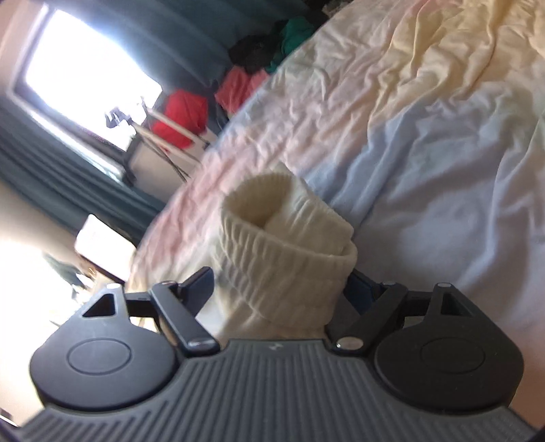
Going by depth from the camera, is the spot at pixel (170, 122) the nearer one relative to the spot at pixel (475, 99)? No
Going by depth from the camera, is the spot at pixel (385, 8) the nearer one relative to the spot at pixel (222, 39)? Yes
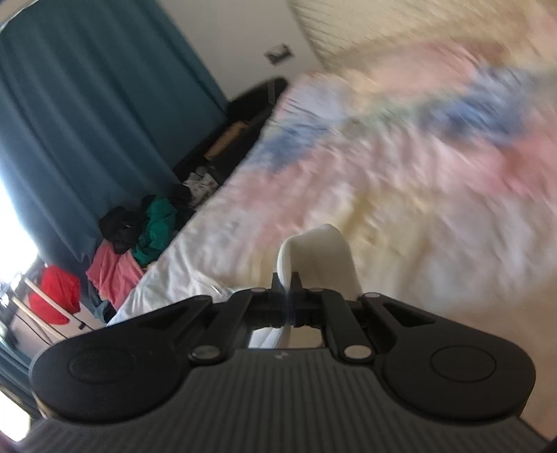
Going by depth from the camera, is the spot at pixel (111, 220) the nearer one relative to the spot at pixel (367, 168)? No
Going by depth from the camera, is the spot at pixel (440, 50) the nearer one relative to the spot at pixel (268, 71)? Yes
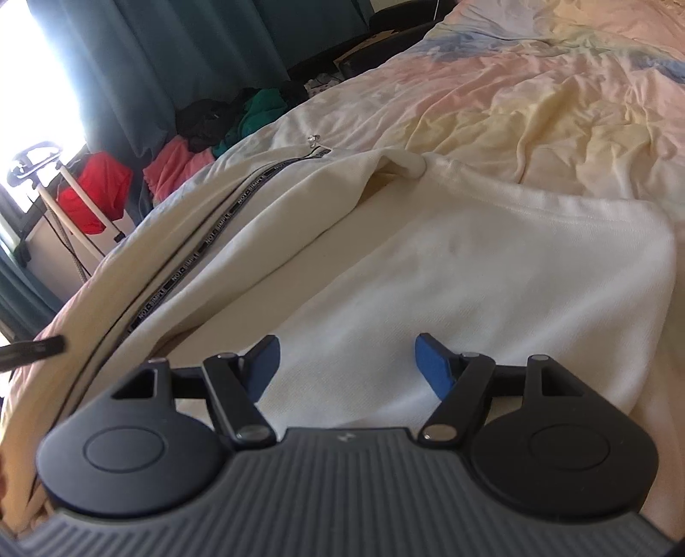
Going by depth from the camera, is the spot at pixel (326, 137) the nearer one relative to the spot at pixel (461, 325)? No
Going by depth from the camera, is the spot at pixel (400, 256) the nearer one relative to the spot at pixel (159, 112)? Yes
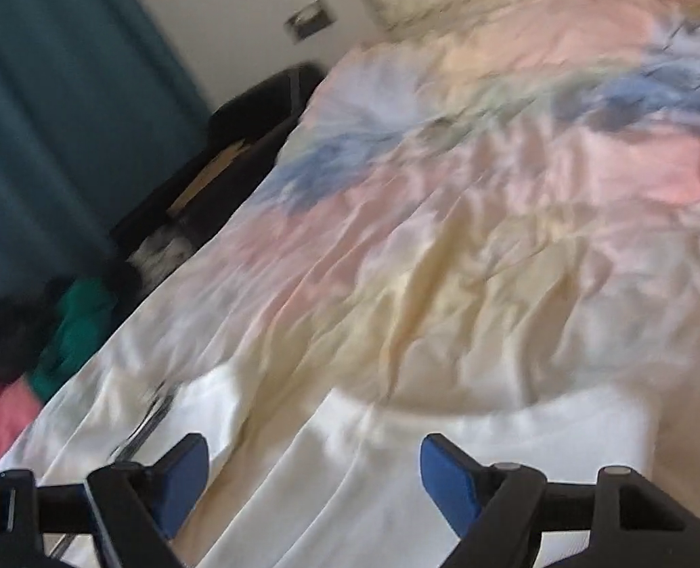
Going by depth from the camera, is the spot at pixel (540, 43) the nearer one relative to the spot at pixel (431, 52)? Yes
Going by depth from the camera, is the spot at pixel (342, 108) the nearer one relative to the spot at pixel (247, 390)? No
